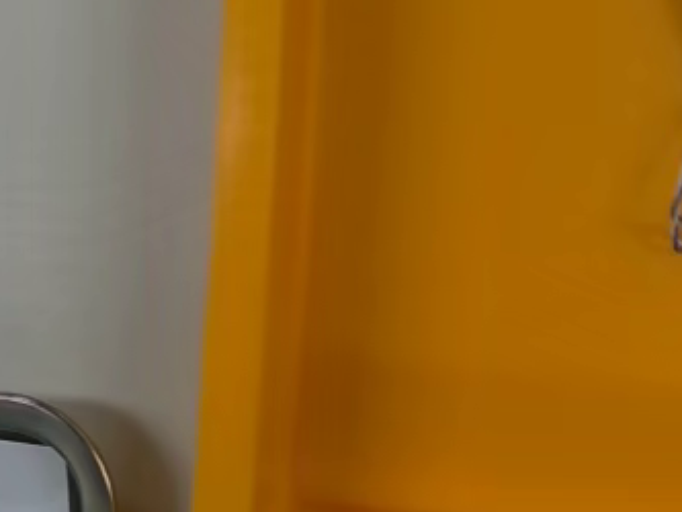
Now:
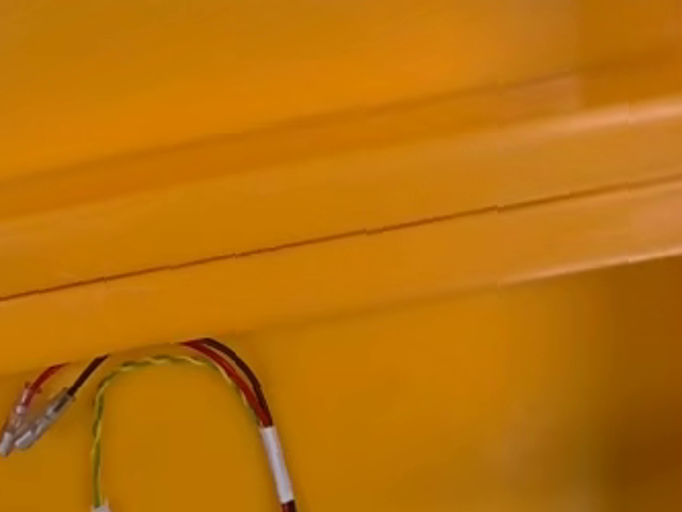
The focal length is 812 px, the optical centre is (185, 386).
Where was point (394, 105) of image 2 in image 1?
out of view
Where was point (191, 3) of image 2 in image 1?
out of view
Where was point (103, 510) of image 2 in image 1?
out of view
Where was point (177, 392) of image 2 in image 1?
out of view
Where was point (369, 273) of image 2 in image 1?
out of view
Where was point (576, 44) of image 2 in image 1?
out of view
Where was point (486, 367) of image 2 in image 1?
out of view
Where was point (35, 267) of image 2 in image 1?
out of view
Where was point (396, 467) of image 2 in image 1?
out of view
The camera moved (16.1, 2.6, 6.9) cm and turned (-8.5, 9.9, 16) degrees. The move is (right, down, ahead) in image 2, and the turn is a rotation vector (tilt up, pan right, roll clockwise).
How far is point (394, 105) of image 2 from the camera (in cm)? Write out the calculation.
Same point in image 1: out of view, so can't triangulate
Depth by eye ~ 20.7 cm
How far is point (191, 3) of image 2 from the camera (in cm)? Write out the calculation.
Same point in image 1: out of view, so can't triangulate
Depth by eye ~ 20.0 cm
